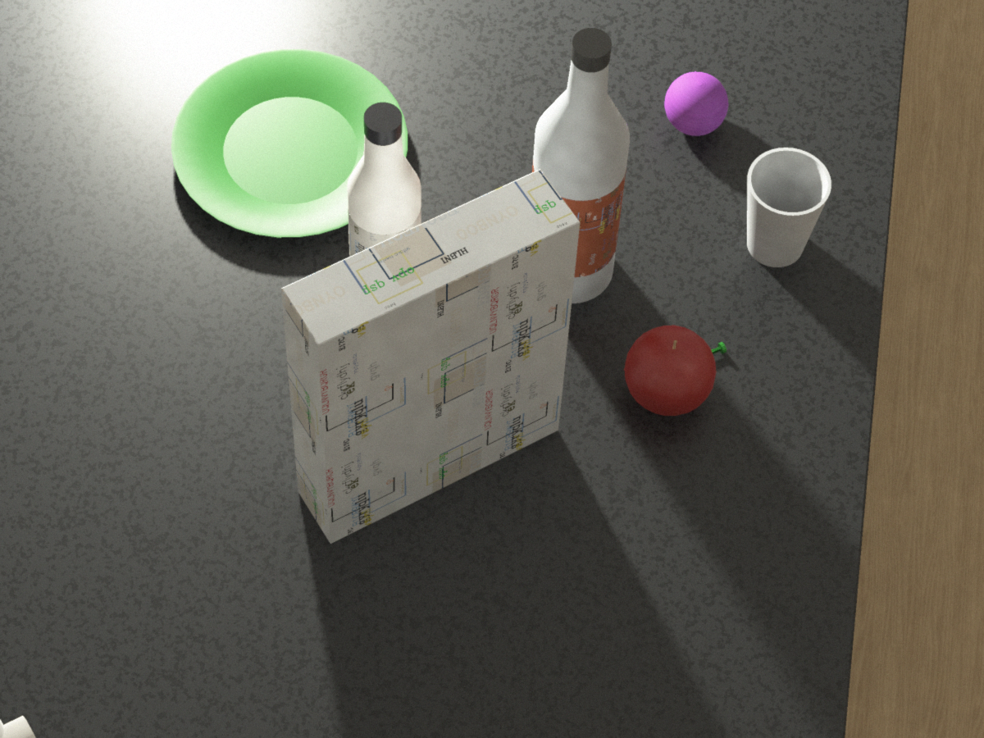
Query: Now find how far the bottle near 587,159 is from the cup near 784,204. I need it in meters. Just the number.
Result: 0.27
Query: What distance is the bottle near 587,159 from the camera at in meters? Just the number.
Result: 1.86
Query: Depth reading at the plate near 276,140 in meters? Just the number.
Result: 2.10
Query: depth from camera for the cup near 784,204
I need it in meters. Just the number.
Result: 2.06
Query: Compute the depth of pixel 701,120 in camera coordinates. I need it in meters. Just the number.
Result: 2.09
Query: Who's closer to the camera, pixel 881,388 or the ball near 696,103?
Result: ball near 696,103
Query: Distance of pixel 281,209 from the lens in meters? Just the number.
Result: 2.06
